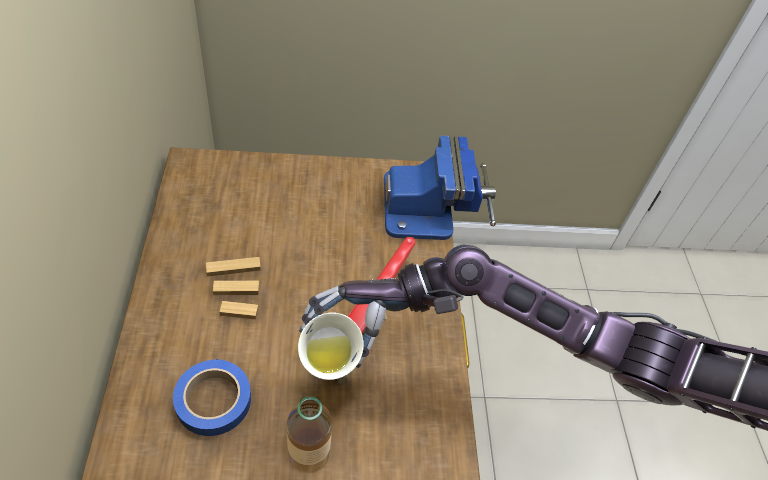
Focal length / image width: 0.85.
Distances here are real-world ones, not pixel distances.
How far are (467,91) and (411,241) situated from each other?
0.795 m

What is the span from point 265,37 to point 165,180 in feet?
1.851

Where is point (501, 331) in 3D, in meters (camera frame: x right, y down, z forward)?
(0.372, 0.290, 2.078)

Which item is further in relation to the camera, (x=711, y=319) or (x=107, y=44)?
(x=711, y=319)

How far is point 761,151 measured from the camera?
78.82 inches

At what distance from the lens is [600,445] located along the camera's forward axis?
6.126 ft

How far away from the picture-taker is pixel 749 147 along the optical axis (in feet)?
6.530

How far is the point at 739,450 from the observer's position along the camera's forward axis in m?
1.899

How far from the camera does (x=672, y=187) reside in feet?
6.948

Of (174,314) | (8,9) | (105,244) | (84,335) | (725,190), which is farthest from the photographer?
(725,190)

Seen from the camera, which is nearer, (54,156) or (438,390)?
(54,156)

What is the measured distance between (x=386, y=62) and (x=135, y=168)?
0.794 meters

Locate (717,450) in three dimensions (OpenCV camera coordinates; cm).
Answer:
(96.2, 60.7, 189.2)

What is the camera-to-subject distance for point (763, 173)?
2.077 m

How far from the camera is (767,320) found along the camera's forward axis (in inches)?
86.96

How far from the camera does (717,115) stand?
6.192 ft

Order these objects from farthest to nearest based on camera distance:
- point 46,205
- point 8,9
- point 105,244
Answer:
point 105,244 → point 46,205 → point 8,9

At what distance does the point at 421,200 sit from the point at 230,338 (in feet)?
1.393

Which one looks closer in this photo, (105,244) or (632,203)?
(105,244)

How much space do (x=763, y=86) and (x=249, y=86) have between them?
4.626 ft

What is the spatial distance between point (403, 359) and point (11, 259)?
0.593 metres

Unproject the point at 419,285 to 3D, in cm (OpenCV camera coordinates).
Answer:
(4.5, 5.8, 83.6)

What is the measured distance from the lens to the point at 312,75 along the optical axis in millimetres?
1746
